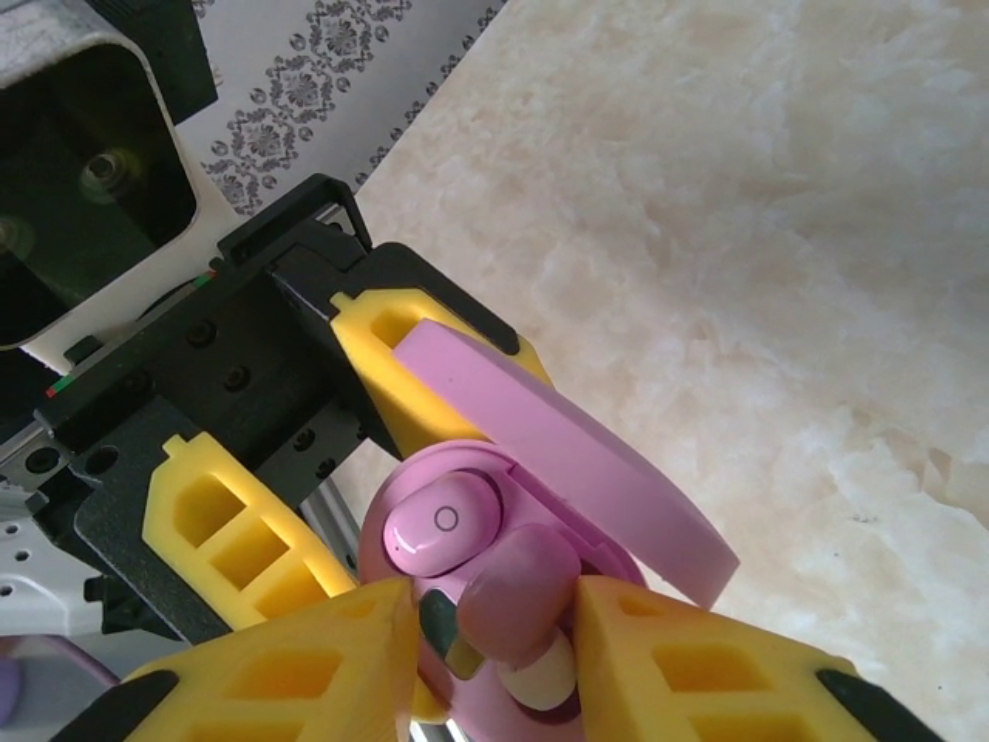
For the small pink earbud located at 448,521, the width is 1.4 cm.
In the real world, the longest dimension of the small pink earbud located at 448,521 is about 2.1 cm.
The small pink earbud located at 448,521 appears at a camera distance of 10.1 cm.
